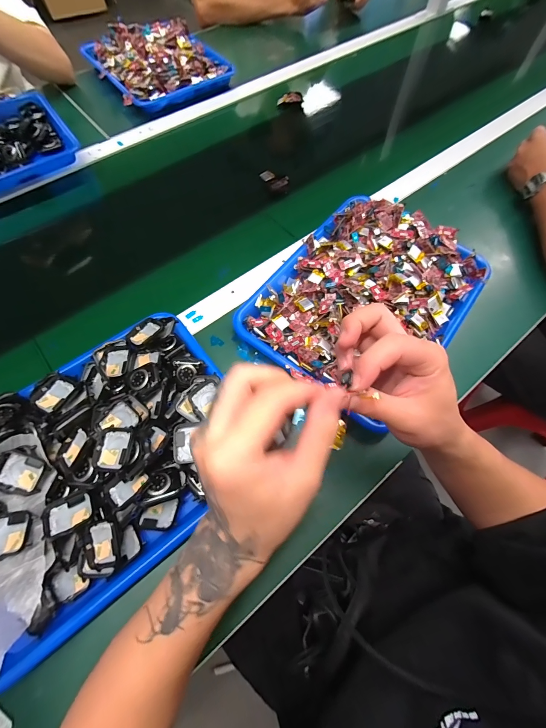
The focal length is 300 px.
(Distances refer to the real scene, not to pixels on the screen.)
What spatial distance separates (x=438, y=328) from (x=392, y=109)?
42.63 inches

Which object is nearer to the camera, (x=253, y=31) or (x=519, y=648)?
(x=519, y=648)

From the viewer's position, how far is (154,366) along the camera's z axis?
348 mm

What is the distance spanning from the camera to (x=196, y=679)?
30.23 inches

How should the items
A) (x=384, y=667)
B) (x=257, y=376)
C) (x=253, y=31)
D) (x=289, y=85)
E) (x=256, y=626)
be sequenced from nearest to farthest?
1. (x=257, y=376)
2. (x=384, y=667)
3. (x=256, y=626)
4. (x=253, y=31)
5. (x=289, y=85)

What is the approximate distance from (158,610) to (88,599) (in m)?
0.15

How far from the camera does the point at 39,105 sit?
57.4 cm

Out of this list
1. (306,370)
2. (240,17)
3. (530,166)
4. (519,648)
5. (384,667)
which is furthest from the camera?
(240,17)

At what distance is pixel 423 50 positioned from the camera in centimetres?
90.7

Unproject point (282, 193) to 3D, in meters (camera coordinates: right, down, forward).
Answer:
(0.017, -0.309, 0.546)

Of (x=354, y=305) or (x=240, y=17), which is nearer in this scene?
(x=354, y=305)

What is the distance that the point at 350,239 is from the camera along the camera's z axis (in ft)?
1.44

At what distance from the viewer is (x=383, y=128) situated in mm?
1120

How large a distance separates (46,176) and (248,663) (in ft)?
2.81

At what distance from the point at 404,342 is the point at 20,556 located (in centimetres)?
39.0

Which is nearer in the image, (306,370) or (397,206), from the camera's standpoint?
(306,370)

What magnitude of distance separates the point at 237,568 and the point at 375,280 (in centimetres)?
37.1

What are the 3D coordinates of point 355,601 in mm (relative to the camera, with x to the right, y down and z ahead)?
(98, 283, 358)

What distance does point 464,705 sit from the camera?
0.21 m

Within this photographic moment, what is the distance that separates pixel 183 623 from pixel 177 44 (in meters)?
1.01

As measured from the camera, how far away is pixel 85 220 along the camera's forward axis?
769mm

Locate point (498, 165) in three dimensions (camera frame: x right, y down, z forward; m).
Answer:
(0.420, -0.370, 0.561)

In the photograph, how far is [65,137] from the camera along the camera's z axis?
0.54 meters
